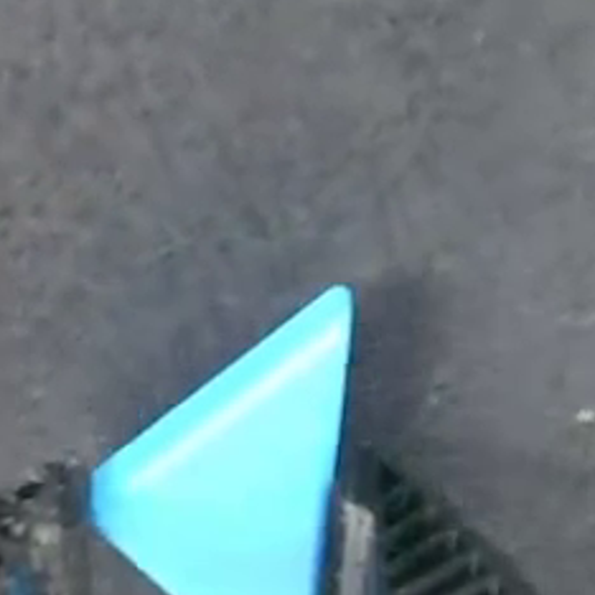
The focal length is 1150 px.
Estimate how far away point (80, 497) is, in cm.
12.6
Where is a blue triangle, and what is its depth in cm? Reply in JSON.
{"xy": [214, 502], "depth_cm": 11.9}
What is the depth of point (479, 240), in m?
0.118
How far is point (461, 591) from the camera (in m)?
0.106
